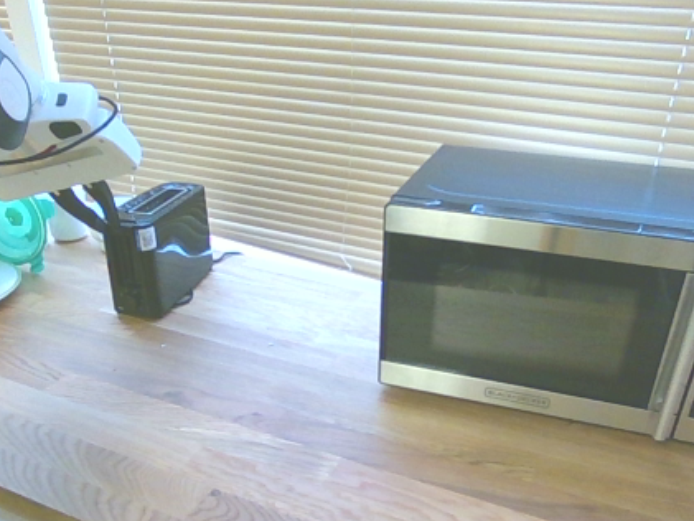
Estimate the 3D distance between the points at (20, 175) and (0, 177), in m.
0.024
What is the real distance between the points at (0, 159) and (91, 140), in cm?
11.3
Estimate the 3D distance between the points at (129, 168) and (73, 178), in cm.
7.1
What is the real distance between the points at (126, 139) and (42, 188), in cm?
13.3
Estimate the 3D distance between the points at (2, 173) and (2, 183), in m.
0.015
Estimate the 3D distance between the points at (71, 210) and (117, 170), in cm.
10.7
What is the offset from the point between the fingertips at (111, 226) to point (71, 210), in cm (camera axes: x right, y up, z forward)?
-3.4, 1.3, -4.9
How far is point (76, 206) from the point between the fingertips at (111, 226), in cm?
6.1
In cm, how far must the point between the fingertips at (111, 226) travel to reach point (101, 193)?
7.6
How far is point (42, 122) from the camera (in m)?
0.704
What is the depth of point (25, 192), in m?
0.808
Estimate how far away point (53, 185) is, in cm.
80.3
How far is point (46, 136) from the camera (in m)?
0.717
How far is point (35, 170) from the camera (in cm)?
78.1
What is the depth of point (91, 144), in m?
0.757
